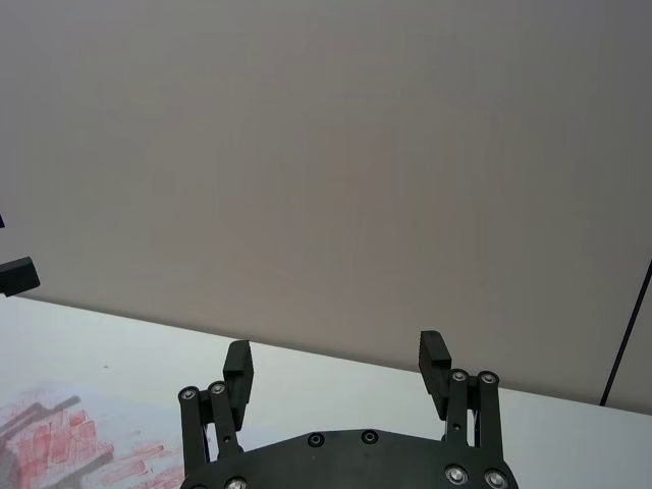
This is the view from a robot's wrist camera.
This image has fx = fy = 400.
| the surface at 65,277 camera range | 46.6 centimeters |
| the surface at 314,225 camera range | 36.6 centimeters |
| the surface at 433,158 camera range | 31.8 centimeters |
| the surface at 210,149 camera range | 36.0 centimeters |
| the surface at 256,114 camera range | 33.8 centimeters |
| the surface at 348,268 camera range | 37.5 centimeters |
